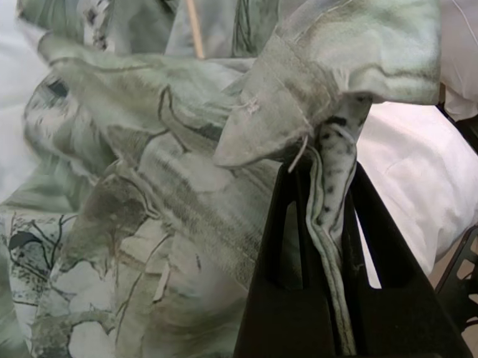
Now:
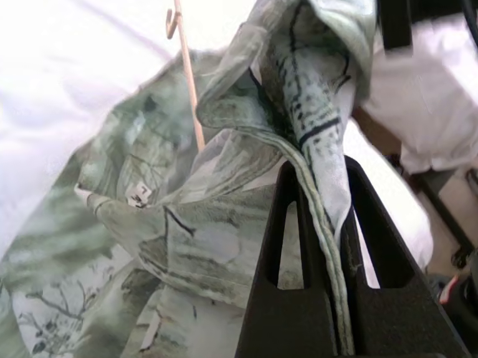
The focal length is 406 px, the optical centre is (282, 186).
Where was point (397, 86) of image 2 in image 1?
[441, 25]
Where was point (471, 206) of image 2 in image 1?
out of view
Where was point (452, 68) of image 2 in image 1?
out of view
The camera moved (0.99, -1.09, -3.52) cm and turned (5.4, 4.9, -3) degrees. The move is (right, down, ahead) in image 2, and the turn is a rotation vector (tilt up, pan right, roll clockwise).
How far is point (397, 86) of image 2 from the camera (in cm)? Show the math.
In image 1: (441, 25)
Lens distortion: small
Corrected for the turn = (441, 25) rotated by (-5.4, -4.9, 3) degrees = (405, 79)
Shift in x = 405 − 397 = 8 px, too small to triangulate
Depth ≈ 102.8 cm
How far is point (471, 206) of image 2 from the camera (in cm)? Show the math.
In image 1: out of view, so can't triangulate
Depth ≈ 161.5 cm
